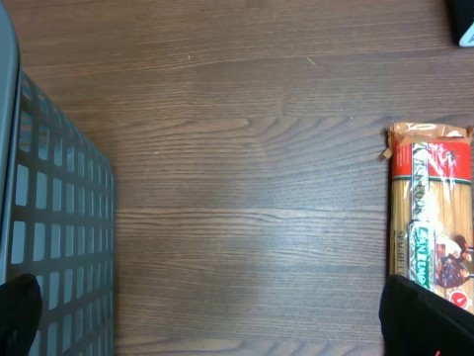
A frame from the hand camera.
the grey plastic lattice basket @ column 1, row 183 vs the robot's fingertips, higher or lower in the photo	higher
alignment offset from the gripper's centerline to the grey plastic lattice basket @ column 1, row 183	4.0 inches to the left, then 0.0 inches up
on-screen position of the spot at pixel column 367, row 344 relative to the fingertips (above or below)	below
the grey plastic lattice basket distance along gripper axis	2.8 inches
